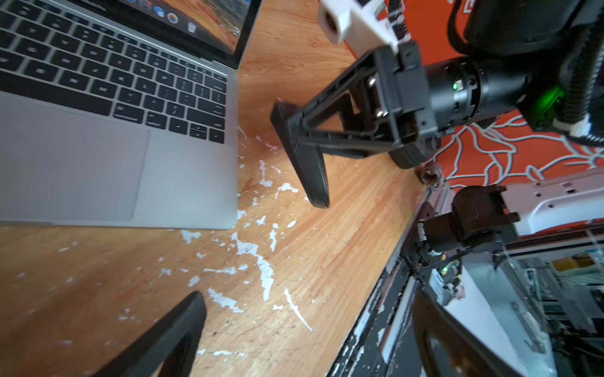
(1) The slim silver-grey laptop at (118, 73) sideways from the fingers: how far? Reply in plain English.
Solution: That's 0.184 meters to the left.
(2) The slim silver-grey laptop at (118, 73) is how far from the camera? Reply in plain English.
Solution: Somewhere near 0.208 meters.
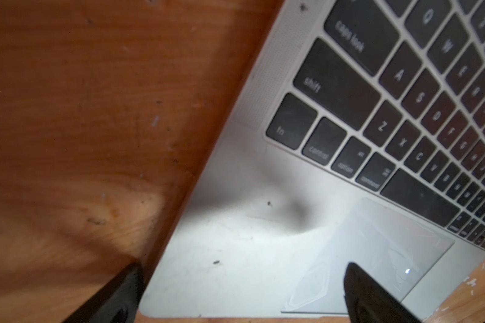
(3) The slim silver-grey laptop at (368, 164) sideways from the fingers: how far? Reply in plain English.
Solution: That's 0.062 meters to the right.
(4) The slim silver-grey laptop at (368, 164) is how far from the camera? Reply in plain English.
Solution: Somewhere near 0.099 meters.
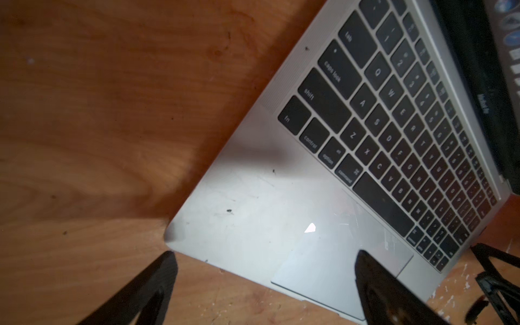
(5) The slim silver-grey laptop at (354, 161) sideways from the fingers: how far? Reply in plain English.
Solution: That's 0.067 meters to the right.
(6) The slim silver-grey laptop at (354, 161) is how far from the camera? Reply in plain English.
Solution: Somewhere near 0.133 meters.
